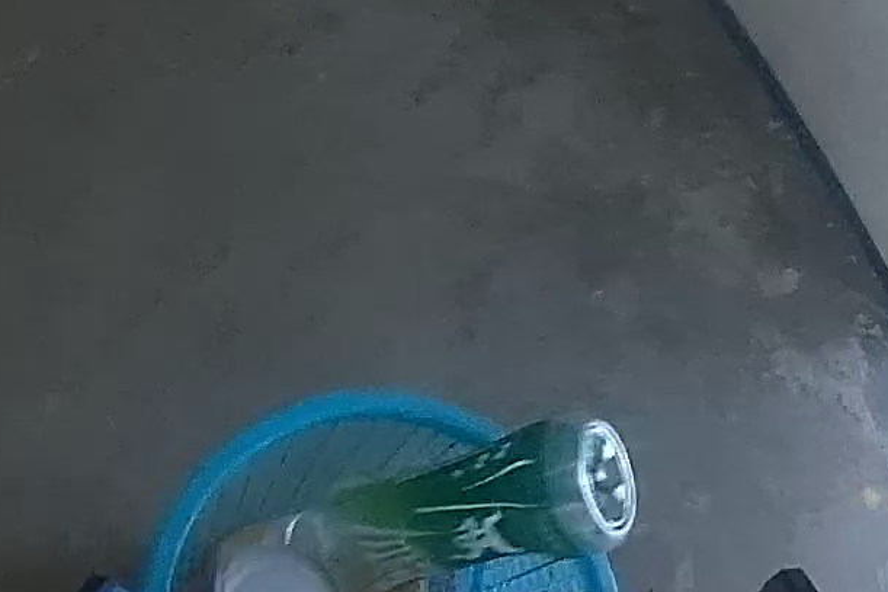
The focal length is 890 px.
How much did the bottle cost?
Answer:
I can't tell what the bottle cost from the photo.
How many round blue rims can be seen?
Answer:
Just one.
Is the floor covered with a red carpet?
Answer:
No, the floor is bare and grey.
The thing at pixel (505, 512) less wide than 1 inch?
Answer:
no
